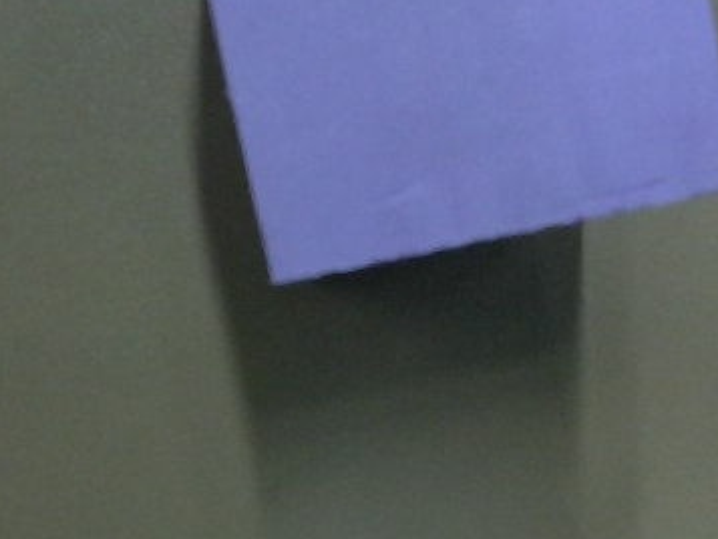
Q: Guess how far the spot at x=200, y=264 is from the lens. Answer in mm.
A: About 168 millimetres.
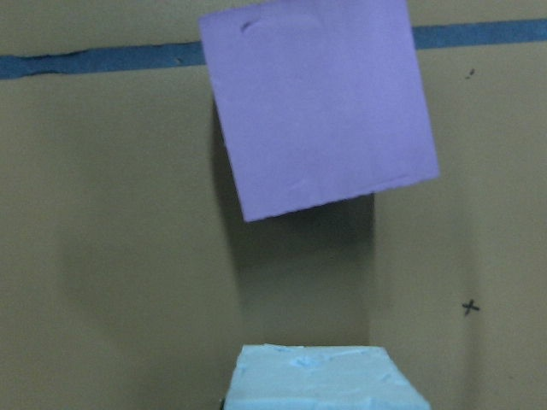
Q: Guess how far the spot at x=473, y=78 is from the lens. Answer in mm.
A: About 177 millimetres.
